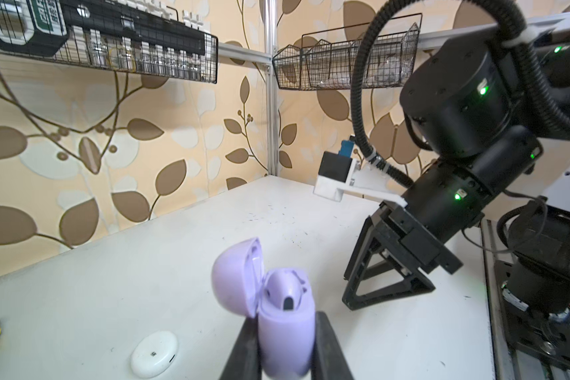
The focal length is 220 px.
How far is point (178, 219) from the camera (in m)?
0.586
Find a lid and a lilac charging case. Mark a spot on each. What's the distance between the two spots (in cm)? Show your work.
Lid: at (237, 269), depth ≈ 8.3 cm
Lilac charging case: at (273, 295), depth ≈ 8.1 cm
Gap across the image ≈ 1.6 cm
Depth gap = 8.3 - 8.1 = 0.2 cm
Distance = √(gap across the image² + depth gap²) = √(1.6² + 0.2²) = 1.6 cm
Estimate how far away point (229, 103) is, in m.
0.742
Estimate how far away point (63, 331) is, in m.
0.304
